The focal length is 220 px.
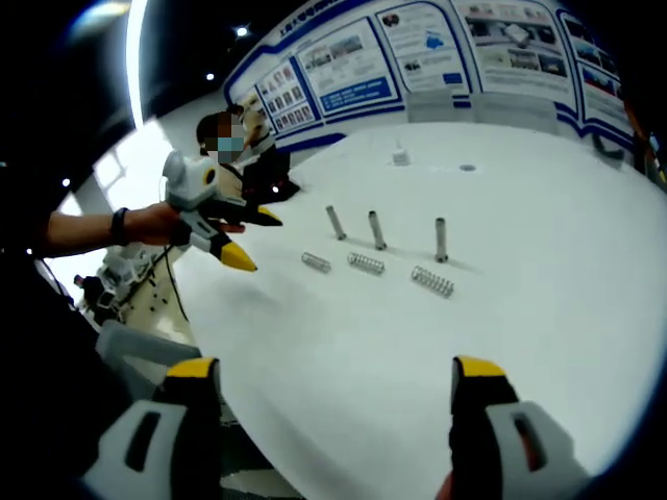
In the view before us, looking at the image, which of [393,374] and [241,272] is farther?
[241,272]

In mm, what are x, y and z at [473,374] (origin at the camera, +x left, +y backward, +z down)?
(-67, -81, 57)

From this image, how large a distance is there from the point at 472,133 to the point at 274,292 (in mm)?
804

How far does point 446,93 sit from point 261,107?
9.975ft

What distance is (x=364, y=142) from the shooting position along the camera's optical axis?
825 millimetres

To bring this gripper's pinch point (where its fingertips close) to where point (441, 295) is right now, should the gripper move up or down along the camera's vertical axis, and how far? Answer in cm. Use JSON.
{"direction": "up", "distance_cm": 2.2}

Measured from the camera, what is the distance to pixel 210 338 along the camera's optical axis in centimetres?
28.1

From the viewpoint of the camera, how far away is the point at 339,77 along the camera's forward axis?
1.884 metres

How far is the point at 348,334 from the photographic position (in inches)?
8.67

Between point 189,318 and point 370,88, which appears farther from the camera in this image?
point 370,88

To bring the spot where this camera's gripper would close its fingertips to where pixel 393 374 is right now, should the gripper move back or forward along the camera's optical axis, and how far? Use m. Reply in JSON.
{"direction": "forward", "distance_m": 0.046}

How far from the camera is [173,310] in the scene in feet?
5.927

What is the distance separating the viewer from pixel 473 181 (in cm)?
35.1

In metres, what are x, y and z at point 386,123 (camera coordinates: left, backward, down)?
(-0.546, -2.063, -1.502)

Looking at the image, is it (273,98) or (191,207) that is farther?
(273,98)

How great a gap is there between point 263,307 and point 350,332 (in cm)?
14.0

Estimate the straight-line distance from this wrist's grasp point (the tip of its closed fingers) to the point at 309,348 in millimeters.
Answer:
109

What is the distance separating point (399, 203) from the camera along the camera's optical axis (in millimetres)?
374

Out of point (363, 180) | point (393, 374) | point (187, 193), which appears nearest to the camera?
point (393, 374)

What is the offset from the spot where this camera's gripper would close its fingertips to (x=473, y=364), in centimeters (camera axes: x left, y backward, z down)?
(-6.7, 3.7, -0.7)

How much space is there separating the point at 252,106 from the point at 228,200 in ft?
13.259

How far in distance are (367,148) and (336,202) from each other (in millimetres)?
406

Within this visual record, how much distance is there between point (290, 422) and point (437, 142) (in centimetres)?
77.1

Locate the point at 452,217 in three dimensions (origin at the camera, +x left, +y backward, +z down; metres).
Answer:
(-0.177, -0.299, -0.063)

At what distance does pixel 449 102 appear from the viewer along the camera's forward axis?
4.229 feet

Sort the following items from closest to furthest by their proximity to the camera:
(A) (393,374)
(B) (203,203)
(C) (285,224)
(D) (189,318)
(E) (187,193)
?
(A) (393,374) < (E) (187,193) < (B) (203,203) < (D) (189,318) < (C) (285,224)

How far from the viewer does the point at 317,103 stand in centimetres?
235.5
